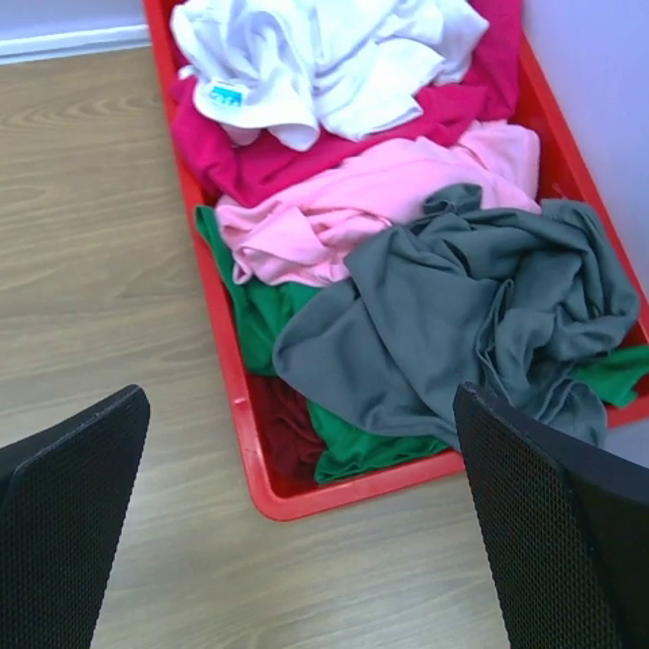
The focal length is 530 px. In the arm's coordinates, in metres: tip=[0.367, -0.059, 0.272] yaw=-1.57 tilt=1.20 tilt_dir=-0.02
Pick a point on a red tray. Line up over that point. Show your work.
Red tray: at (283, 499)
Going straight down, the gripper lands at: (291, 462)
Error right in the image ≈ -0.005 m
Error up in the image ≈ -0.024 m
Image right, in the arm's axes = (cos(yaw), sin(yaw)) = (cos(-1.57), sin(-1.57)) = (0.001, -1.000)
Image up, in the arm's axes = (-sin(yaw), cos(yaw)) = (1.000, 0.001)
Move = error right × image right + error up × image up = -0.005 × (0.001, -1.000) + (-0.024) × (1.000, 0.001) = (-0.024, 0.005) m
Target = tip + move = (0.367, -0.059) + (-0.024, 0.005) = (0.343, -0.054) m
Distance to move = √((-0.024)² + 0.005²) = 0.025 m
Already lined up (within 0.02 m)? 0.025 ≥ 0.02, so no
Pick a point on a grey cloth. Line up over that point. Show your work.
Grey cloth: at (491, 298)
Going straight down, the gripper lands at: (291, 462)
Error right in the image ≈ 0.121 m
Error up in the image ≈ 0.092 m
Image right, in the arm's axes = (cos(yaw), sin(yaw)) = (cos(-1.57), sin(-1.57)) = (0.001, -1.000)
Image up, in the arm's axes = (-sin(yaw), cos(yaw)) = (1.000, 0.001)
Move = error right × image right + error up × image up = 0.121 × (0.001, -1.000) + 0.092 × (1.000, 0.001) = (0.092, -0.121) m
Target = tip + move = (0.367, -0.059) + (0.092, -0.121) = (0.459, -0.180) m
Distance to move = √(0.092² + (-0.121)²) = 0.152 m
Already lined up (within 0.02 m)? 0.152 ≥ 0.02, so no
